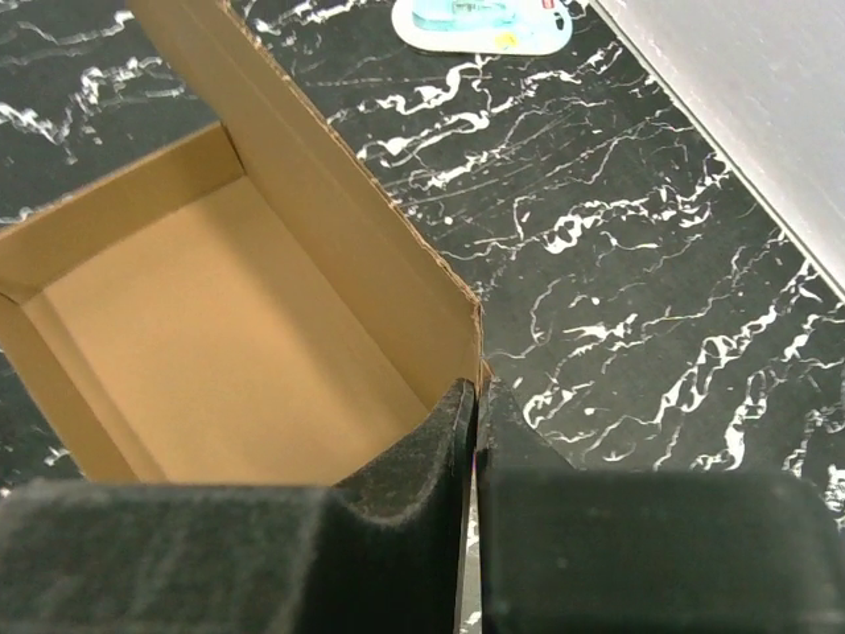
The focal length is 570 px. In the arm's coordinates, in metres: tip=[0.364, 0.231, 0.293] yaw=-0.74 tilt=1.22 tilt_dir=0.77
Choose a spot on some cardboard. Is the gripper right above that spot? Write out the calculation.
Cardboard: pixel (223, 304)
Going straight down, the gripper lands at: (427, 477)
Gap right in the image ≈ -0.150 m
Gap up in the image ≈ 0.119 m
Image right, in the arm's axes = (cos(yaw), sin(yaw)) = (cos(-0.74), sin(-0.74)) = (0.738, -0.674)
Image up, in the arm's axes = (-sin(yaw), cos(yaw)) = (0.674, 0.738)
Move = gap right · image right + gap up · image up = -0.150 · (0.738, -0.674) + 0.119 · (0.674, 0.738) = (-0.030, 0.189) m
New position = tip + move = (0.364, 0.231) + (-0.030, 0.189) = (0.334, 0.420) m
Length of the move = √((-0.030)² + 0.189²) = 0.191 m
Lined up (within 0.02 m)? 0.191 ≥ 0.02, so no
